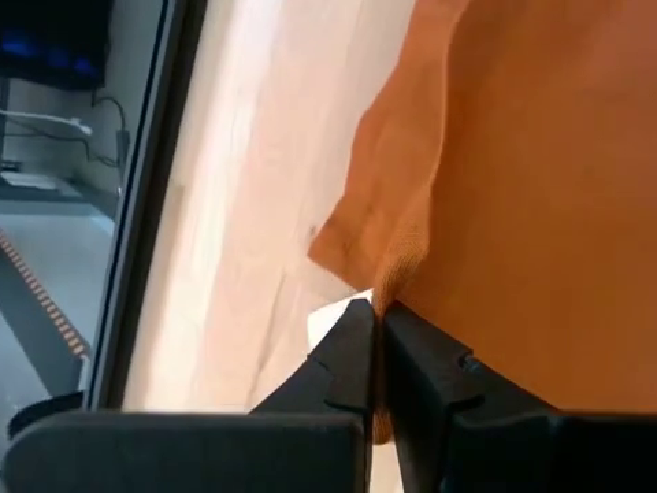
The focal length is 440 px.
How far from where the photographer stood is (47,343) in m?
2.434

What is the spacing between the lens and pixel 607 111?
0.140 metres

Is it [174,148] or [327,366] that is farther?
[174,148]

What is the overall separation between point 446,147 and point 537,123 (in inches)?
1.22

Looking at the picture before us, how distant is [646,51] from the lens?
0.133 metres

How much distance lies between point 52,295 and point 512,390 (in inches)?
108.76

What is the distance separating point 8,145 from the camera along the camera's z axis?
2389 millimetres

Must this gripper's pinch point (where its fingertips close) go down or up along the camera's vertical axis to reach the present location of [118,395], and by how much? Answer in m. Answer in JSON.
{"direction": "down", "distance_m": 0.089}

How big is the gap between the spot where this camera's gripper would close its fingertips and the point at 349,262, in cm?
8.8

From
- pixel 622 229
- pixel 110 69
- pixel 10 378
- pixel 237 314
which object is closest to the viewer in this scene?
pixel 622 229

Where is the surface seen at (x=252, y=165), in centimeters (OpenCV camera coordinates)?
(-4.1, -4.3, 23.8)

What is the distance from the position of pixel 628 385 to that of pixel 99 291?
7.392 ft

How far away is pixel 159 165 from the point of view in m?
0.281

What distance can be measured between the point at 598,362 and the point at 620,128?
0.076 metres

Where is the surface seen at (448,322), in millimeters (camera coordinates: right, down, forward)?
(44, 28, 162)

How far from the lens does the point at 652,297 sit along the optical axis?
0.135 metres

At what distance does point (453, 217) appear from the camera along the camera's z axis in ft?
0.529

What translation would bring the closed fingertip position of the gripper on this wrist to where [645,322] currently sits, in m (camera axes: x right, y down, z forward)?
(0.088, 0.004, 0.027)

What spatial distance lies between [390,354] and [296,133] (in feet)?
0.498

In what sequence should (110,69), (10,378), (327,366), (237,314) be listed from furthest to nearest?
1. (10,378)
2. (110,69)
3. (237,314)
4. (327,366)

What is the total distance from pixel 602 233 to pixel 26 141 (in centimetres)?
287.7

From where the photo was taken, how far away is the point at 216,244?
25.8cm

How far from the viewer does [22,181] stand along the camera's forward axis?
2358 mm

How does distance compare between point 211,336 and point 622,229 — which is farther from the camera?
point 211,336

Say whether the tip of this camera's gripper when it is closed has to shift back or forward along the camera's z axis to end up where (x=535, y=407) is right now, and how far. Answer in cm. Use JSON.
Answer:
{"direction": "back", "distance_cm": 5.2}

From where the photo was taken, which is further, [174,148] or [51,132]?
[51,132]

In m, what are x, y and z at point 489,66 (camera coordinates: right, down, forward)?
(0.056, -0.063, 0.154)
